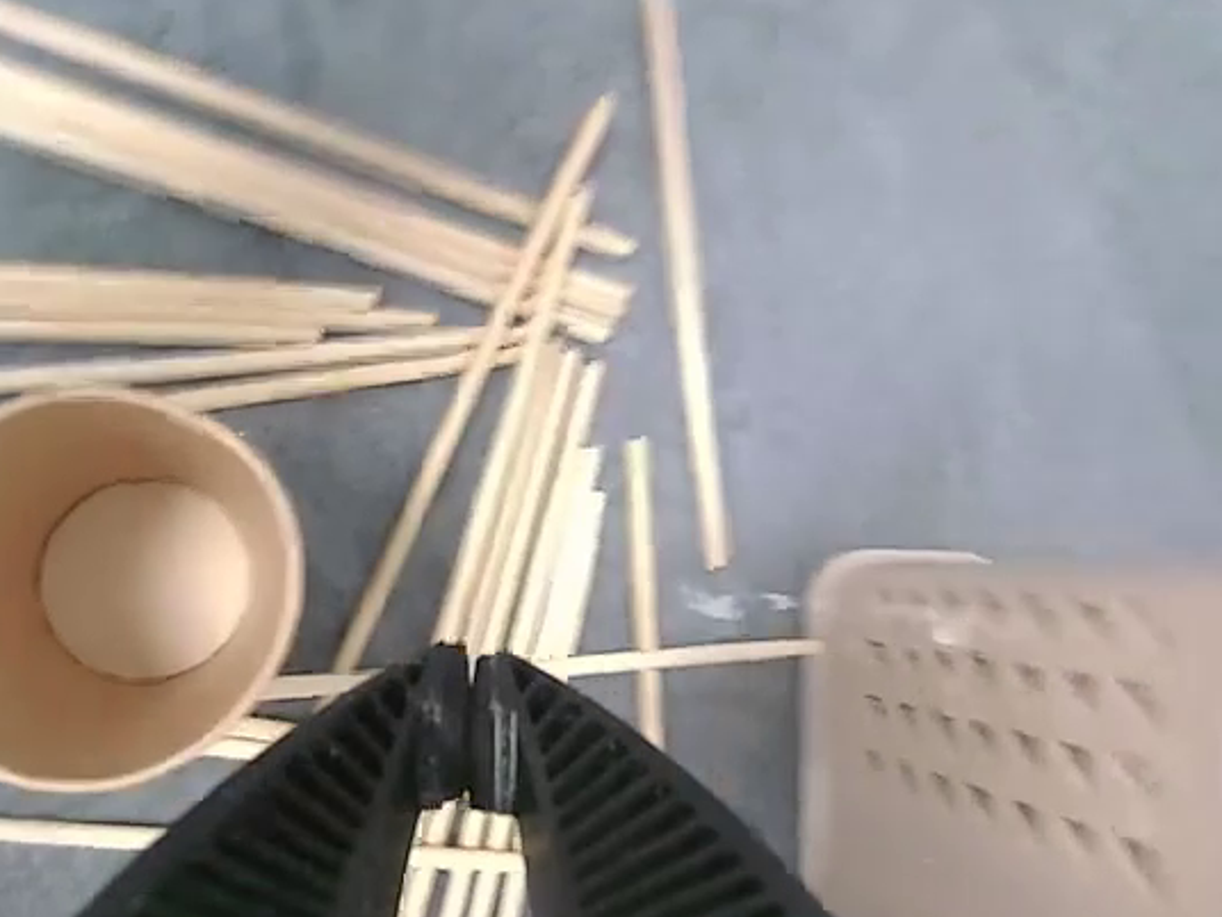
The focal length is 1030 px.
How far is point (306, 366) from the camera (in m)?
0.28
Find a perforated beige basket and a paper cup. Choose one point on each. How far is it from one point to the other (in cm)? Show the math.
Perforated beige basket: pixel (1029, 815), depth: about 23.2 cm
Paper cup: pixel (87, 566), depth: about 26.9 cm
Offset across the image: about 23.5 cm
Depth offset = 26.9 - 23.2 = 3.7 cm
Straight-line distance = sqrt(offset across the image^2 + depth offset^2) = sqrt(23.5^2 + 3.7^2) = 23.8 cm
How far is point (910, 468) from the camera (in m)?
0.34
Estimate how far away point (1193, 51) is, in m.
0.37
